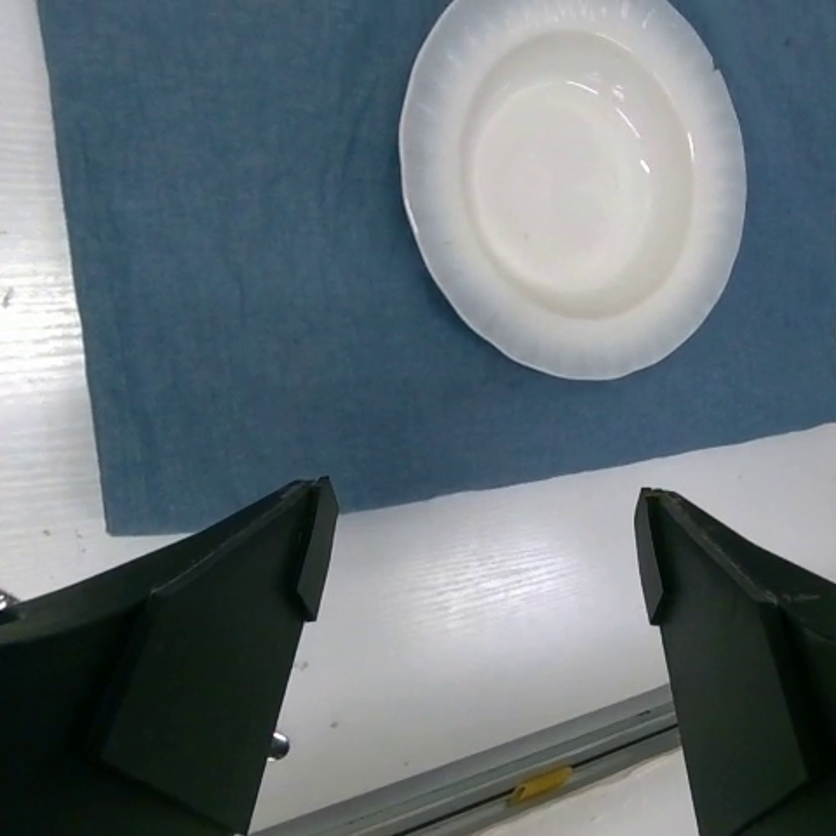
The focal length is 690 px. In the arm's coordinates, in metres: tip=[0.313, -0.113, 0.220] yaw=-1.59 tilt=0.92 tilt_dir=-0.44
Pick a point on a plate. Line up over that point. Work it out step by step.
Plate: pixel (572, 155)
Going straight down, the gripper lands at: (298, 432)
Offset right in the image ≈ 0.147 m
Offset up in the image ≈ 0.149 m
Image right, in the arm's axes = (cos(yaw), sin(yaw)) = (cos(-1.59), sin(-1.59)) = (-0.019, -1.000)
Image up, in the arm's axes = (-sin(yaw), cos(yaw)) = (1.000, -0.019)
Move = offset right × image right + offset up × image up = 0.147 × (-0.019, -1.000) + 0.149 × (1.000, -0.019) = (0.146, -0.150) m
New position = tip + move = (0.313, -0.113) + (0.146, -0.150) = (0.459, -0.263) m
Length of the move = √(0.146² + (-0.150)²) = 0.209 m
Lined up already (within 0.02 m)? 0.209 ≥ 0.02, so no
